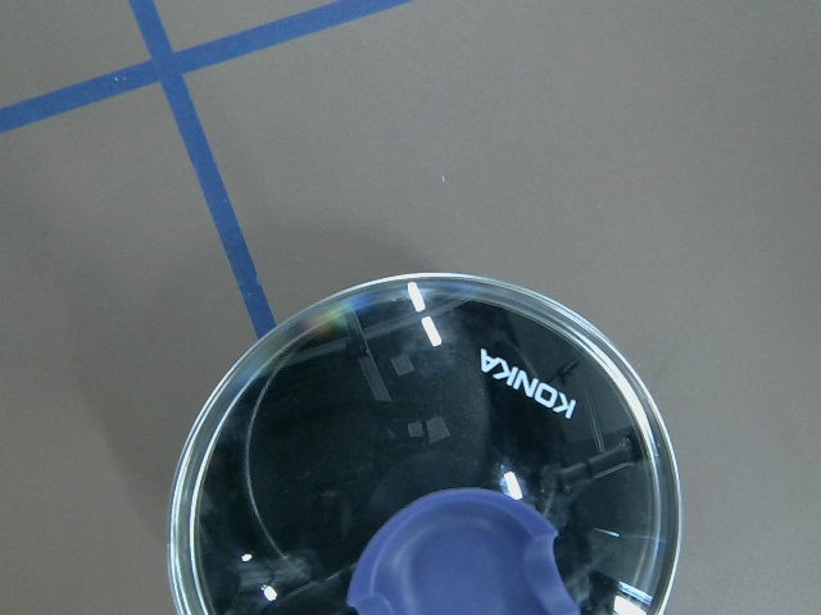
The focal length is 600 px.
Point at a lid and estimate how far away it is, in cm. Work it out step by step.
Pixel: (386, 423)
Opposite edges: (186, 444), (668, 444)
Apparent size = 668 - 186 = 482 px
Physical size: about 17.1 cm
Depth = focal length * physical size / apparent size = 600 * 17.1 / 482 = 21.3 cm
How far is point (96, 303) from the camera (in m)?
0.27
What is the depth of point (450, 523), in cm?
15.0
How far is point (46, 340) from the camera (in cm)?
26.5
